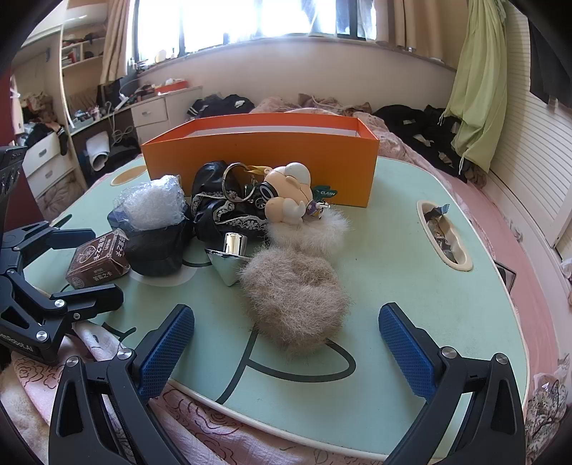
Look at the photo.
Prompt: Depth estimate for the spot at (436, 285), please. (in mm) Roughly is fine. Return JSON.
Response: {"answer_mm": 150}

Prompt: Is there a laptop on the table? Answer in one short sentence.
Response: No, there is no laptop on the table.

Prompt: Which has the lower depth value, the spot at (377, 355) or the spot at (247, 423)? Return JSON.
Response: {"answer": "spot at (247, 423)"}

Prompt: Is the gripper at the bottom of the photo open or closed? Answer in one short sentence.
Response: The gripper is open.

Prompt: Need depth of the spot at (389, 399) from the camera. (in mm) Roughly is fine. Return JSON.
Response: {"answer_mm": 87}

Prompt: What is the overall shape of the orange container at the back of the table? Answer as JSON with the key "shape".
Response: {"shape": "rectangular"}

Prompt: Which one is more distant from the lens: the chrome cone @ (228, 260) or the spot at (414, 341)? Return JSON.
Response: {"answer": "chrome cone @ (228, 260)"}

